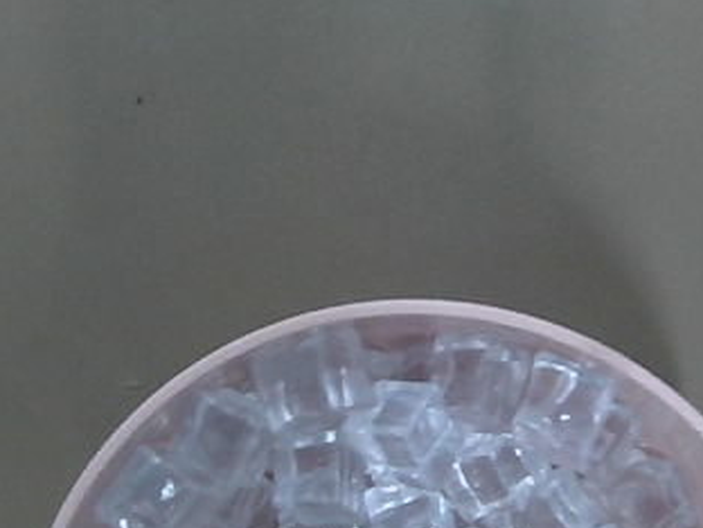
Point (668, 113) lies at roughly 33.3 centimetres from the camera.
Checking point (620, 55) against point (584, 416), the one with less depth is point (584, 416).
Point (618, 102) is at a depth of 33.5 centimetres.
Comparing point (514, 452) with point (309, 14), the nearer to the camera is point (514, 452).
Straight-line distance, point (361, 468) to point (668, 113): 15.4 centimetres.
